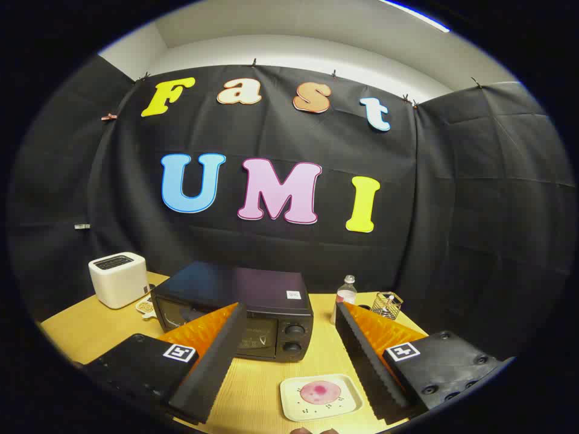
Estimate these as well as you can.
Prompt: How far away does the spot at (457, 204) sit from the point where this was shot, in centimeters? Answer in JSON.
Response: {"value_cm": 79.8}

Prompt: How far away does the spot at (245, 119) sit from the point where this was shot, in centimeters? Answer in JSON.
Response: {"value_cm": 83.1}

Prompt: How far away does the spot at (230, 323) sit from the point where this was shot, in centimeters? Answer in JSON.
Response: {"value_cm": 10.3}

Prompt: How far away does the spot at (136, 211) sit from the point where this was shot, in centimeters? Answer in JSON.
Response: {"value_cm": 75.4}

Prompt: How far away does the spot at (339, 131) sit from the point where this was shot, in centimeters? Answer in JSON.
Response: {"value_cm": 91.0}

